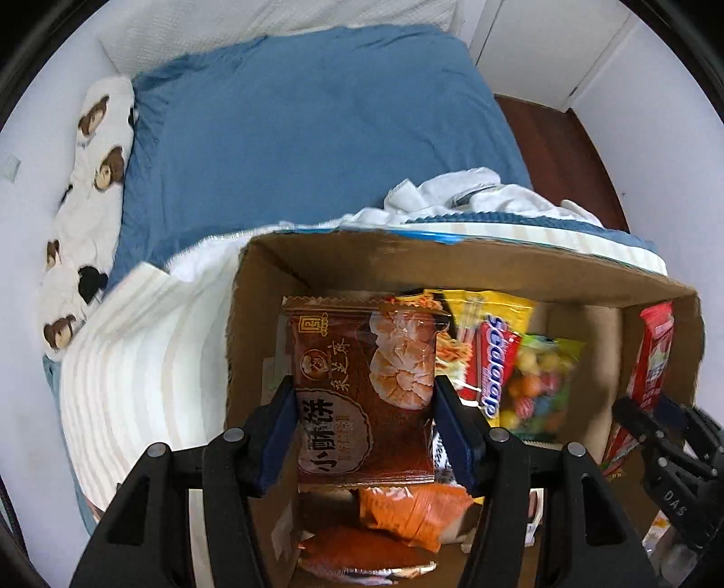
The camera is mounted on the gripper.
the spot at pixel (319,109) vs the spot at pixel (501,100), which is further away
(A) the spot at pixel (319,109)
(B) the spot at pixel (501,100)
B
the spot at pixel (457,145) vs the spot at pixel (373,369), which is further away
(A) the spot at pixel (373,369)
(B) the spot at pixel (457,145)
B
the spot at pixel (553,191) vs the spot at pixel (313,82), which is further away
(A) the spot at pixel (313,82)
(B) the spot at pixel (553,191)
B
Estimate the camera's range to the spot at pixel (292,93).
(A) 220 centimetres
(B) 92 centimetres
(C) 142 centimetres
(D) 59 centimetres
D
